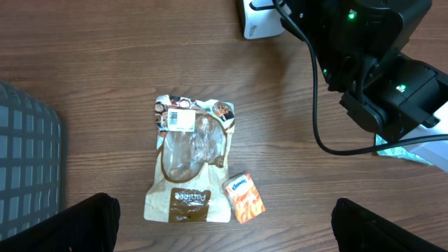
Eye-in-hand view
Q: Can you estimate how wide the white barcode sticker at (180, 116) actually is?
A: about 4.7 centimetres
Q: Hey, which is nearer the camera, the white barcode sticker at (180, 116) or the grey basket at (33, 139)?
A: the grey basket
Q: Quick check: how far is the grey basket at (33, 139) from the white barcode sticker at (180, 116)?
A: about 21.4 centimetres
